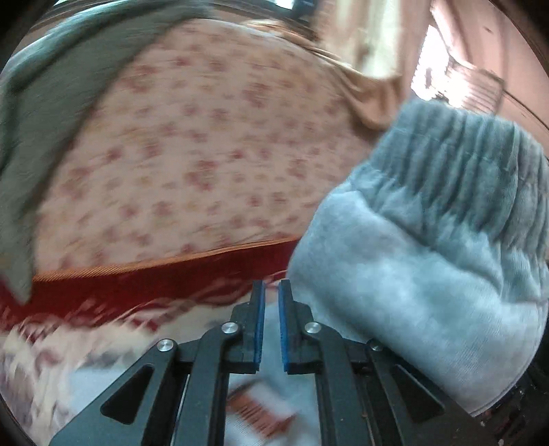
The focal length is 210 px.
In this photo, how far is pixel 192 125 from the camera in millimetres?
341

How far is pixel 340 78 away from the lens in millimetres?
465

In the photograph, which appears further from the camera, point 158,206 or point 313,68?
point 313,68

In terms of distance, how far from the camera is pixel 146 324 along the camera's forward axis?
267mm

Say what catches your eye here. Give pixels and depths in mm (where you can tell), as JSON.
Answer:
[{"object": "comb", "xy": [261, 415]}, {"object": "grey-green cloth", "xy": [41, 113]}, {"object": "pants", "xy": [421, 267]}, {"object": "floral cover", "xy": [191, 164], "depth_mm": 362}]

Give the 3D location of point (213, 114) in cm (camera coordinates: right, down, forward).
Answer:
(-11.6, -22.9, 35.7)

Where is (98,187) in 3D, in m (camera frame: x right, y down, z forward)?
(-0.299, -0.076, 0.267)

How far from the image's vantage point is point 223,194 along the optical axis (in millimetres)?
409

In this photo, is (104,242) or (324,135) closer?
(104,242)

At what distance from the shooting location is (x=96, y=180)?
263mm

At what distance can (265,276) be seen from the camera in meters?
0.430

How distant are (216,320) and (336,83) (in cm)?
65.8

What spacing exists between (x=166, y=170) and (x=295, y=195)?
307mm

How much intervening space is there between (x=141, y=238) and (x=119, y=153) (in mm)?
159

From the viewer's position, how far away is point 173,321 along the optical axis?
0.949 ft

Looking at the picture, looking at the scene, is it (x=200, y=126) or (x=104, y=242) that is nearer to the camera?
(x=104, y=242)

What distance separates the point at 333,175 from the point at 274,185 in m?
0.206

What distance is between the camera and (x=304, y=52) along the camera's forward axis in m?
0.412
